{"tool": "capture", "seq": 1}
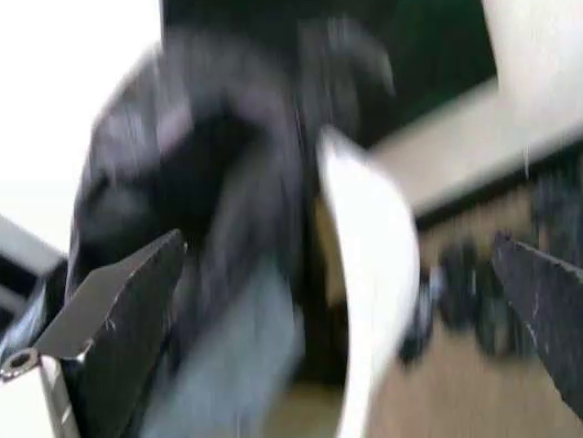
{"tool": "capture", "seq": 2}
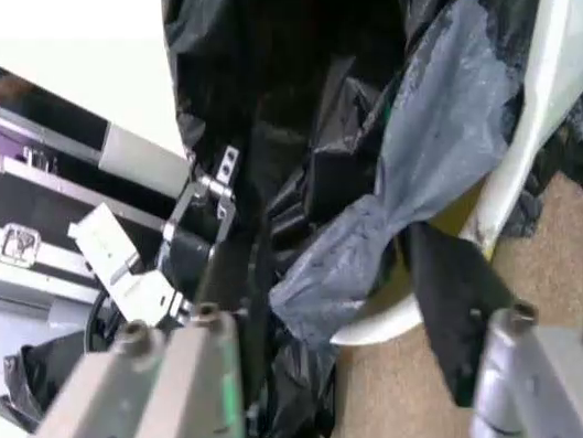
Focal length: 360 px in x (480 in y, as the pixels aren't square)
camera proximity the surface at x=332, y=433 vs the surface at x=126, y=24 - the surface at x=126, y=24
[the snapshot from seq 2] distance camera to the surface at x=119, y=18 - 51.1 cm
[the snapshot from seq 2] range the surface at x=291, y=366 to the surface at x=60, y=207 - 75.9 cm
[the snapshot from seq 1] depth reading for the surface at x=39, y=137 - 49.3 cm
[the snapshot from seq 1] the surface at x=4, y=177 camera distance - 53.9 cm
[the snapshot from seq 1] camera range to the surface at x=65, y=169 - 52.4 cm
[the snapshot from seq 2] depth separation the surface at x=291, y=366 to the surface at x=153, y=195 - 44.7 cm
